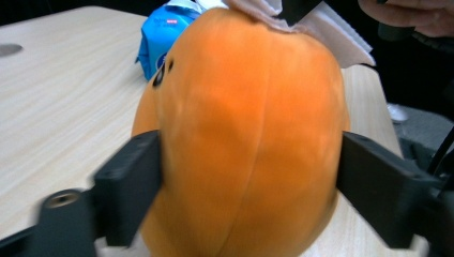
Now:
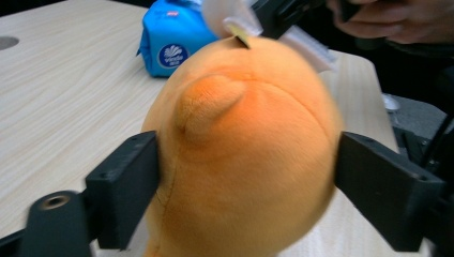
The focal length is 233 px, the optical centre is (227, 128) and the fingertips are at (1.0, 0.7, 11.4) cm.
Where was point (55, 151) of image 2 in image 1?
[46, 158]
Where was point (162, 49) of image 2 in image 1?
[160, 57]
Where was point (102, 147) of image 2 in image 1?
[94, 155]
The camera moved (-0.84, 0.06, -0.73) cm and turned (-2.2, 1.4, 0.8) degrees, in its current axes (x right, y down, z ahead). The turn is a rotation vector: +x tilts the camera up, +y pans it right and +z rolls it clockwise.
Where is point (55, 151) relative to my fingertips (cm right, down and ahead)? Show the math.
In image 1: (46, 158)
Lens distortion: small
Without the rotation = (46, 158) rotated by (2.2, -1.4, -0.8) degrees = (38, 152)
Parallax in x = 38 - 55 = -17 px
Pixels from centre = 38 - 227 = -189 px
Depth = (focal length · move right - pixels from centre · move ahead) / parallax = (233 · (-0.84) - (-189) · (-0.73)) / (-17) = (-195.72 - 137.97) / (-17) = -333.69 / (-17) = 19.6 cm
Right of the camera = (x - centre x) · depth / focal length = (55 - 227) · 19.6 / 233 = -14.5 cm
Down from the camera = (y - centre y) · depth / focal length = (151 - 128) · 19.6 / 233 = 1.9 cm
Offset = (right, down, depth) - fingertips = (-14.5, 1.9, 19.6) - (1.0, 0.7, 11.4) = (-15.5, 1.2, 8.2) cm
Is that point where the fingertips would close? no
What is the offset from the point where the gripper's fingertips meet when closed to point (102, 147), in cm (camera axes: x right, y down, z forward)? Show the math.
In image 1: (94, 155)
Lens distortion: small
Without the rotation = (94, 155) rotated by (2.2, -1.4, -0.8) degrees = (87, 148)
Parallax in x = 87 - 102 = -15 px
Pixels from centre = 87 - 227 = -140 px
Depth = (focal length · move right - pixels from centre · move ahead) / parallax = (233 · (-0.84) - (-140) · (-0.73)) / (-15) = (-195.72 - 102.2) / (-15) = -297.92 / (-15) = 19.9 cm
Right of the camera = (x - centre x) · depth / focal length = (102 - 227) · 19.9 / 233 = -10.7 cm
Down from the camera = (y - centre y) · depth / focal length = (147 - 128) · 19.9 / 233 = 1.6 cm
Offset = (right, down, depth) - fingertips = (-10.7, 1.6, 19.9) - (1.0, 0.7, 11.4) = (-11.7, 0.9, 8.5) cm
Is that point where the fingertips would close? no
